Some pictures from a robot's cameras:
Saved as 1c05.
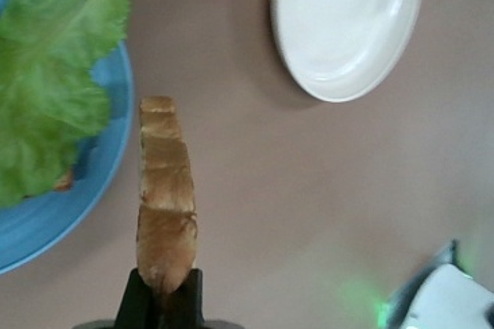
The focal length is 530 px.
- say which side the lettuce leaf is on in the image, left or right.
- left
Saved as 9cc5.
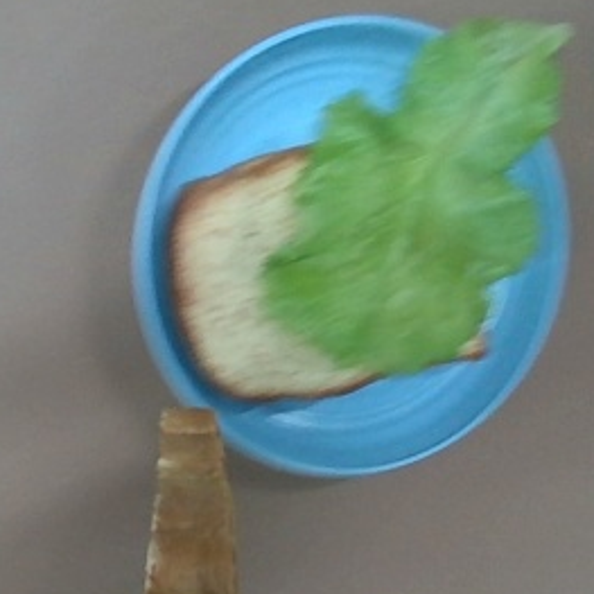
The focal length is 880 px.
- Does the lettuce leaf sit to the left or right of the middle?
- right
